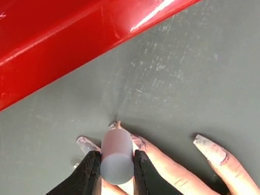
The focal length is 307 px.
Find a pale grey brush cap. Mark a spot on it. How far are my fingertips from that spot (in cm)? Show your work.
Where the fingertips would meet: pixel (117, 158), depth ≈ 14.9 cm
Pale grey brush cap: pixel (116, 156), depth ≈ 13.3 cm
Forward = object depth - fingertip depth = 13.3 - 14.9 = -1.6 cm
Right of the fingertips ≈ 0.0 cm
Down from the fingertips ≈ -0.3 cm
Distance = √(forward² + right² + down²) = √((-1.6)² + 0.0² + (-0.3)²) = 1.6 cm
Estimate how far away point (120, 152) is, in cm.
13.4
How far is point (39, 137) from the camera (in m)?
0.19
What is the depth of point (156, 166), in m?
0.19
